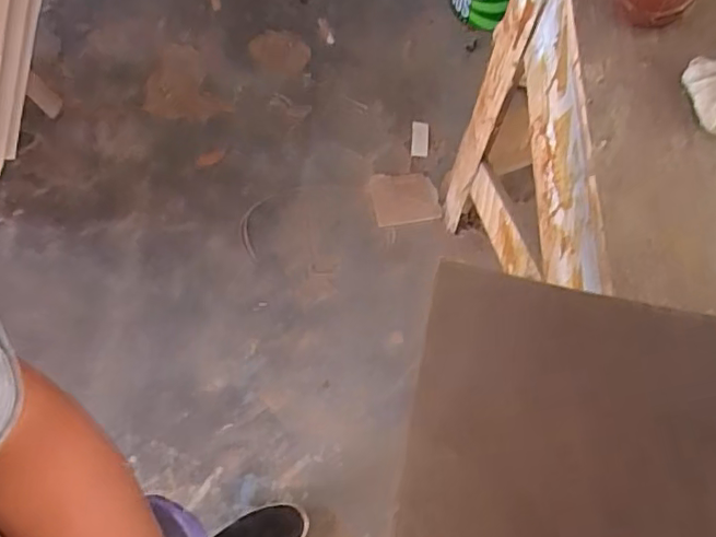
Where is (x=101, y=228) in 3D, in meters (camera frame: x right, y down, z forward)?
(-0.573, -0.090, 1.433)

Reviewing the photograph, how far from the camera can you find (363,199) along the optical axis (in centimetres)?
154.8

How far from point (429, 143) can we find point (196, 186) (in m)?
0.60

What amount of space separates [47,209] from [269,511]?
0.84m

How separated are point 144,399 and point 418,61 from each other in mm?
1143

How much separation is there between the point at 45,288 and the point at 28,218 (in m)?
0.20

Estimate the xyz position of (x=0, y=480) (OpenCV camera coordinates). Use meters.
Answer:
(-0.180, 0.107, 0.326)

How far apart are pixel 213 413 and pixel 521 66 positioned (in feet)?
2.93

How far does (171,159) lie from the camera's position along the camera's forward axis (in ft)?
5.19

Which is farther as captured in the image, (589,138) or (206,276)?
(206,276)

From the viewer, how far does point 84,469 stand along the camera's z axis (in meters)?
0.34

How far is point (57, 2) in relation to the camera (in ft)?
5.19

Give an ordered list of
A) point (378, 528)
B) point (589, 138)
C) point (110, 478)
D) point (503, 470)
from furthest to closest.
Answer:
point (378, 528), point (589, 138), point (503, 470), point (110, 478)

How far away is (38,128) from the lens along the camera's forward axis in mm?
1516

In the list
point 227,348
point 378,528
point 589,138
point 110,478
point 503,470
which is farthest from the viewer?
point 227,348

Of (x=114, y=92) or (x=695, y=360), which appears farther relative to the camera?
(x=114, y=92)

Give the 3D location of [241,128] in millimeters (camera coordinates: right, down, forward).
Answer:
(-295, -355, 1609)

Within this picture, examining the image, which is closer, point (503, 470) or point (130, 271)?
point (503, 470)

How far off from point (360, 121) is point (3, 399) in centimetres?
138.5

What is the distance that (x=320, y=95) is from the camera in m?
1.62

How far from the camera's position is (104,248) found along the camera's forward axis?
4.637 ft

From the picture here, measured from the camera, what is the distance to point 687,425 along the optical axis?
475 mm

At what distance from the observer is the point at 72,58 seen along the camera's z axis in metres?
1.61
